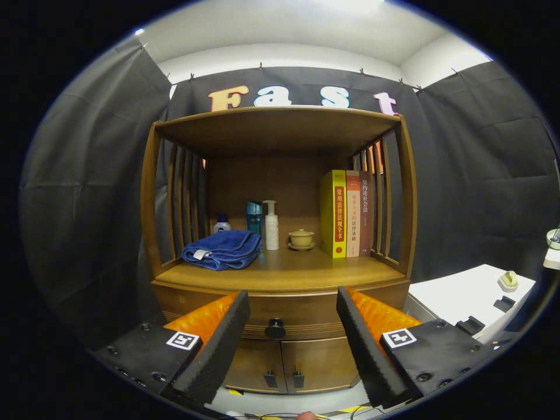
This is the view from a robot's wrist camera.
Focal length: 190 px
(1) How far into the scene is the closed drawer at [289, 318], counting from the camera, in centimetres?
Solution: 32.6cm
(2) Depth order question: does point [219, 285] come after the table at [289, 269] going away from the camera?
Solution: no
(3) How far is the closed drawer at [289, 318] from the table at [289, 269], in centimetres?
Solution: 15.2cm
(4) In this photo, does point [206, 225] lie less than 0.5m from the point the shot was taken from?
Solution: no
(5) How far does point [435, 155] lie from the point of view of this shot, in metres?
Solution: 0.693m
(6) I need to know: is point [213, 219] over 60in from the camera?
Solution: no
